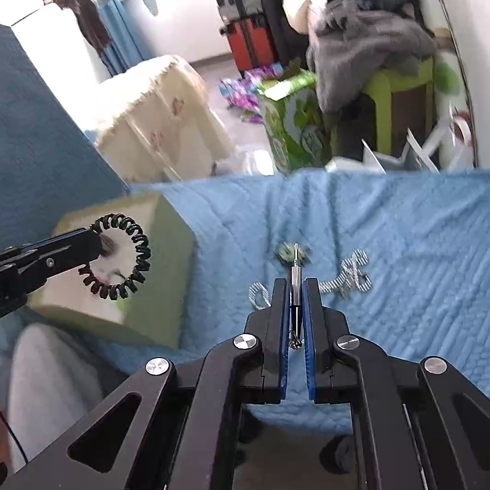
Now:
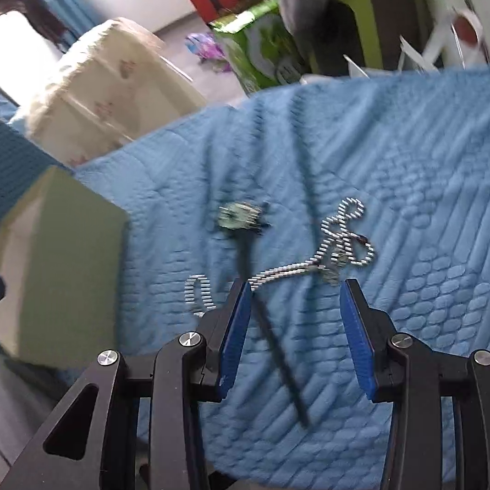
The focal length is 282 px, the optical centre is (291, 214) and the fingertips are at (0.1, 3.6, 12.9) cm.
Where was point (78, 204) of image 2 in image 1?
[171, 221]
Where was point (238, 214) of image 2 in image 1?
[292, 252]
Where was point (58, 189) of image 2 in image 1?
[161, 204]
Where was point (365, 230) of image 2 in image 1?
[367, 271]
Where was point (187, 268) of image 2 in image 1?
[250, 280]
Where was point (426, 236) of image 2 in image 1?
[401, 278]
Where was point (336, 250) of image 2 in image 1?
[349, 280]
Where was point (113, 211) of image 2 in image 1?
[188, 231]
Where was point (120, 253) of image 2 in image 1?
[190, 263]
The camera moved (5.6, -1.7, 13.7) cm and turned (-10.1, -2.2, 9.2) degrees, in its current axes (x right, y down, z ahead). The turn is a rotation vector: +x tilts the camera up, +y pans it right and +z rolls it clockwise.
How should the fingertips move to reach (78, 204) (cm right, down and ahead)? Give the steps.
Match in image 1: (171, 221)
Lens distortion: too large to triangulate
Estimated depth ≈ 20.6 cm
Right of the camera ≈ -19.8 cm
Down from the camera ≈ -0.9 cm
Offset = (right, down, depth) - fingertips = (-19.8, -0.9, 20.6) - (0.1, 3.6, 12.9) = (-19.9, -4.5, 7.7) cm
Between the fingers? no
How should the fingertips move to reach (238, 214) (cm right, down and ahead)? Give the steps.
Match in image 1: (292, 252)
Lens distortion: small
Corrected for the turn = (292, 252) rotated by (10.1, 2.2, -9.2) degrees = (305, 201)
Parallax in x = 305 - 238 = 67 px
Pixels from centre = 305 - 291 = 14 px
Depth = (focal length * move right - pixels from centre * move ahead) / parallax = (282 * 5.6 - 14 * 13.7) / 67 = (1579.2 - 191.8) / 67 = 1387.4 / 67 = 20.7 cm
Right of the camera = (x - centre x) * depth / focal length = (238 - 291) * 20.7 / 282 = -3.9 cm
Down from the camera = (y - centre y) * depth / focal length = (214 - 214) * 20.7 / 282 = 0.0 cm
Offset = (right, down, depth) - fingertips = (-3.9, 0.0, 20.7) - (0.1, 3.6, 12.9) = (-4.0, -3.6, 7.8) cm
Between the fingers? no
